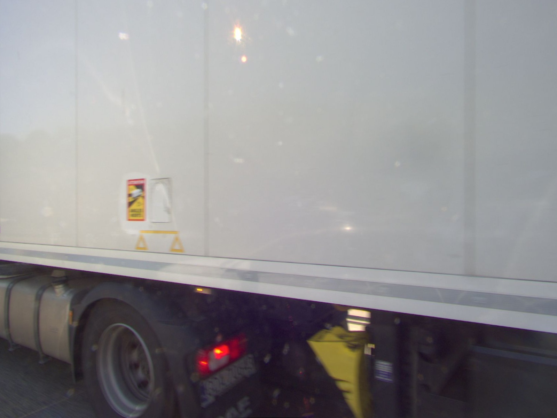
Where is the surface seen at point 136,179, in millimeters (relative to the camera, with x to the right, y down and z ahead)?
(-865, -172, 2058)

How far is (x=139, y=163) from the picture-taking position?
2.06 m

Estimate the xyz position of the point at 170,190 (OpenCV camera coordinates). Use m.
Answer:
(-0.61, -0.10, 1.91)

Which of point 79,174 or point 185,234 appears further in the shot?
point 79,174

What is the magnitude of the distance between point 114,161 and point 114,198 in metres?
0.23

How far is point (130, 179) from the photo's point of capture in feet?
6.86

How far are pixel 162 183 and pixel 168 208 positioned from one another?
158mm

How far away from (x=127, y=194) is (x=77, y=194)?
527 mm

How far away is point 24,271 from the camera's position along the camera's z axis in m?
3.37

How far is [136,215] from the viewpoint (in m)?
2.07

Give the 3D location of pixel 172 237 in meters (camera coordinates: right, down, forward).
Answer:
(-0.60, 0.15, 1.91)

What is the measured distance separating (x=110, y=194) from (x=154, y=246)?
1.71ft

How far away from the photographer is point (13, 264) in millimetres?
3091

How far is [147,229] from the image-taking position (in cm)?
200

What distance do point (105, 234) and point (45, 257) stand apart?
0.66 metres

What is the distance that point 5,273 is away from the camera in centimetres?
328

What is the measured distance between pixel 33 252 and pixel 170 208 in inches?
60.8

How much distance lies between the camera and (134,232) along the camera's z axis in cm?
205

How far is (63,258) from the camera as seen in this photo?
2.31 metres
